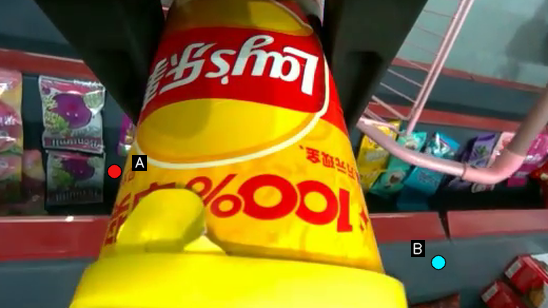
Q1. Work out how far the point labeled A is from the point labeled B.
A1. 0.631 m

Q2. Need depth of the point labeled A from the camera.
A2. 0.702 m

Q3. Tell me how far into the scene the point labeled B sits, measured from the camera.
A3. 0.516 m

